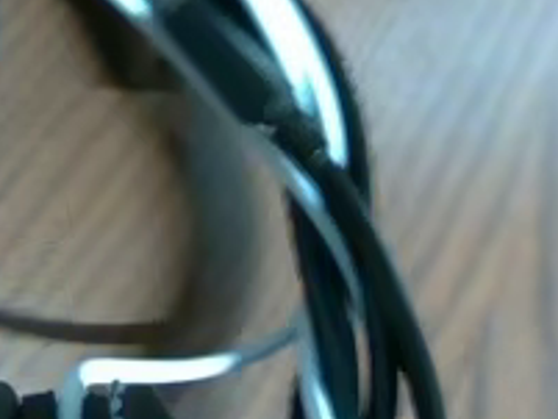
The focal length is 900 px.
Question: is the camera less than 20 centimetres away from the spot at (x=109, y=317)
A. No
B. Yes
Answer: B. Yes

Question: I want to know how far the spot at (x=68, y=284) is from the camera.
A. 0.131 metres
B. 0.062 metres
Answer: A. 0.131 metres

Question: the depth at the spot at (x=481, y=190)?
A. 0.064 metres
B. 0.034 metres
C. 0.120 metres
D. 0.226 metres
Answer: D. 0.226 metres

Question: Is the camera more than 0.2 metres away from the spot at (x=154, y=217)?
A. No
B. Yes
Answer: A. No

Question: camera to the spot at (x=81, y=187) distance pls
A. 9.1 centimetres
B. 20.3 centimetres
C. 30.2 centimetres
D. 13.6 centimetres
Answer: D. 13.6 centimetres

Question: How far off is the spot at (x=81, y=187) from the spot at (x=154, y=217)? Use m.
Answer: 0.015 metres

